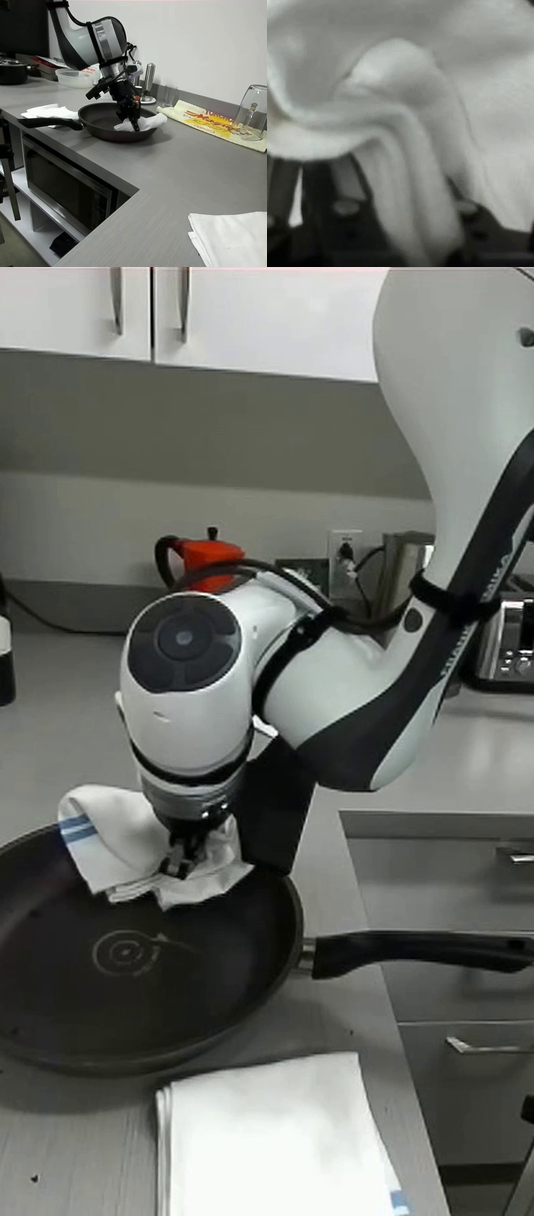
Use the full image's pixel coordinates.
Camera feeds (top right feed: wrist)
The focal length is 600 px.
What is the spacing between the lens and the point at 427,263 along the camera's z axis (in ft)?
0.42

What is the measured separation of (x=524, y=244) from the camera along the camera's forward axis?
131 millimetres

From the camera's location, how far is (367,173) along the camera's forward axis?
0.15 meters

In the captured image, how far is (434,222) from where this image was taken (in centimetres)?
13.1

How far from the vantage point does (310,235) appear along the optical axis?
128mm
